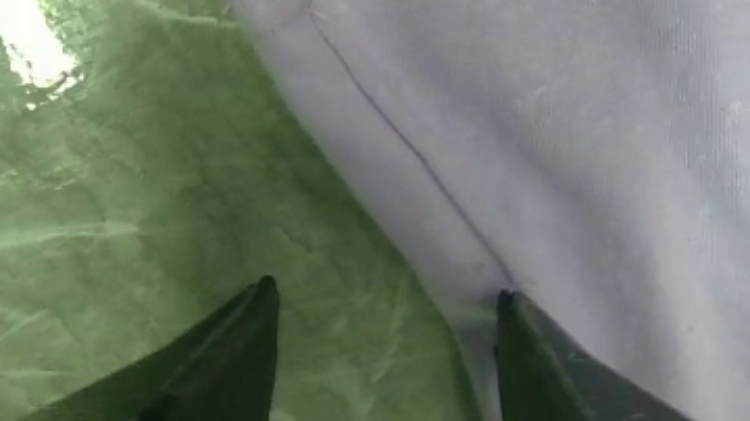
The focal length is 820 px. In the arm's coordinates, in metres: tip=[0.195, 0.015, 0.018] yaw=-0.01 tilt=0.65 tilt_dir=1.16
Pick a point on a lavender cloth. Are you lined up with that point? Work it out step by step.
Lavender cloth: pixel (678, 23)
Spot straight below the gripper: (370, 278)
Gap right in the image ≈ 0.062 m
Gap up in the image ≈ 0.049 m
Image right, in the arm's axes = (cos(yaw), sin(yaw)) = (cos(-0.01), sin(-0.01)) = (1.000, -0.010)
Image up, in the arm's axes = (-sin(yaw), cos(yaw)) = (0.010, 1.000)
Move = gap right × image right + gap up × image up = 0.062 × (1.000, -0.010) + 0.049 × (0.010, 1.000) = (0.062, 0.048) m
Goal = tip + move = (0.195, 0.015) + (0.062, 0.048) = (0.257, 0.063) m
Distance to move = √(0.062² + 0.048²) = 0.078 m
Lined up (within 0.02 m)? 0.078 ≥ 0.02, so no
